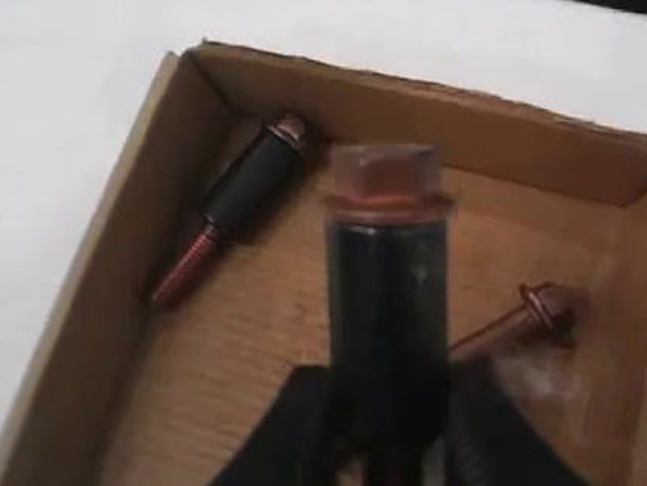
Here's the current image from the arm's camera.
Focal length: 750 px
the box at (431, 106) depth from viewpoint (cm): 21.9
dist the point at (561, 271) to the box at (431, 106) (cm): 6.6
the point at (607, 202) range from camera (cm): 23.0
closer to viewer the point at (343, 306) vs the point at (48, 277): point at (343, 306)
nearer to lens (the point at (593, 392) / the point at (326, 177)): point at (593, 392)
